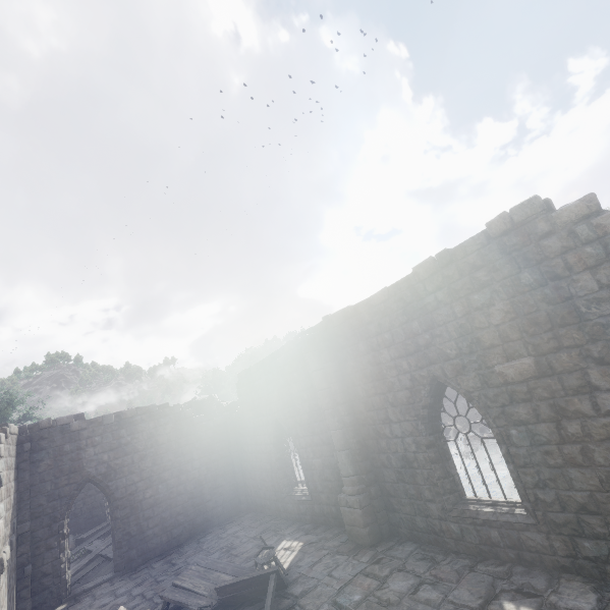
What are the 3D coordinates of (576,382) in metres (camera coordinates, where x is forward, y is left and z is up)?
(6.05, -5.09, -1.45)

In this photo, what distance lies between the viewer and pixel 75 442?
14748mm

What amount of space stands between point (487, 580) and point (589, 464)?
10.8 feet

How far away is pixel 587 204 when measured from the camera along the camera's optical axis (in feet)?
18.9

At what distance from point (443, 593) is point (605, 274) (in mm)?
7143

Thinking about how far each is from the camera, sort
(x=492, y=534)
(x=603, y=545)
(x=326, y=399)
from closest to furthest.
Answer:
(x=603, y=545), (x=492, y=534), (x=326, y=399)

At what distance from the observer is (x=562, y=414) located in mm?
6253

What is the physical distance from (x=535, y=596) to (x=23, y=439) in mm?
17566

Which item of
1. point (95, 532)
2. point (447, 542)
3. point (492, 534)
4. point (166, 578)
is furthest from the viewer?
point (95, 532)

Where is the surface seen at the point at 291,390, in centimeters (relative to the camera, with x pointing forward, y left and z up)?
(1347, 52, -353)

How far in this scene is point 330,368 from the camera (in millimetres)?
10962

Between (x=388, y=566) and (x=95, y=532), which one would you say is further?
(x=95, y=532)

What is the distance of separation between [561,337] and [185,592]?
11675mm

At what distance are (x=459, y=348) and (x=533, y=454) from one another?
2491 millimetres

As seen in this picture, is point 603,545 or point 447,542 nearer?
point 603,545

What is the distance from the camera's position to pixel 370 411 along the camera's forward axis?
10.2 metres

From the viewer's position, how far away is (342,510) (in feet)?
34.2

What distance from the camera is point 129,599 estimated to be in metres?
11.6

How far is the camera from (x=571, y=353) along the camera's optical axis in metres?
6.10

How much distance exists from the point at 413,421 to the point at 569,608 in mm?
4182

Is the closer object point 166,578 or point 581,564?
point 581,564

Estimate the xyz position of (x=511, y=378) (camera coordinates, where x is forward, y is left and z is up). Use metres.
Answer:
(6.86, -4.38, -1.56)

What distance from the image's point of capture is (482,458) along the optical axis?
2761 centimetres
